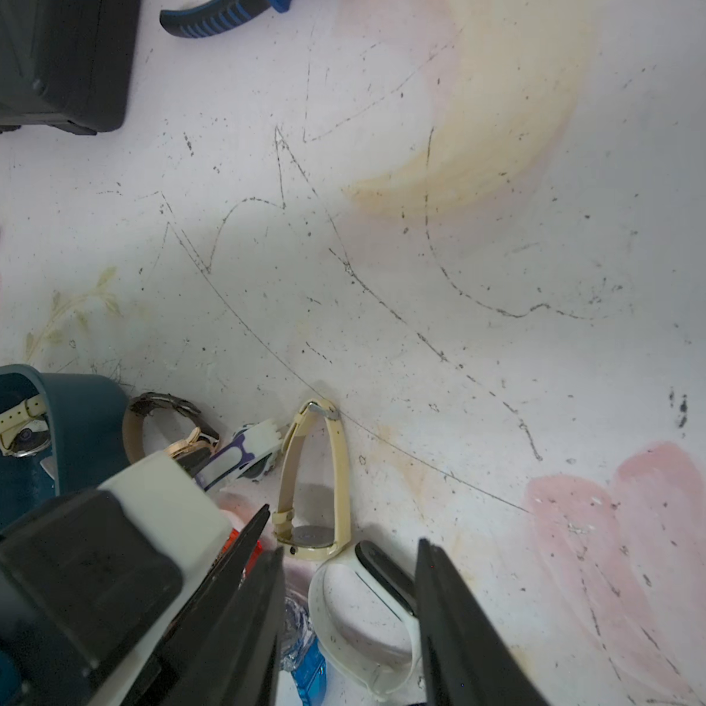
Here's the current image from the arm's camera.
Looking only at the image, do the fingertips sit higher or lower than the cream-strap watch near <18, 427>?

In the image, the fingertips appear lower than the cream-strap watch near <18, 427>.

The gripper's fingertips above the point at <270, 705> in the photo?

Yes.

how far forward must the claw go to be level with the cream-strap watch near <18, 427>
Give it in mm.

The forward distance from the fingertips along the gripper's axis to the cream-strap watch near <18, 427> is 189mm.

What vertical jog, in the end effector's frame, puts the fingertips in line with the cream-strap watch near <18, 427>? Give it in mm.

The TCP, moving up or down in the gripper's own frame to center on the cream-strap watch near <18, 427>, needs to go 107mm down.

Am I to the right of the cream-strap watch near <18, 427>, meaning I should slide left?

Yes

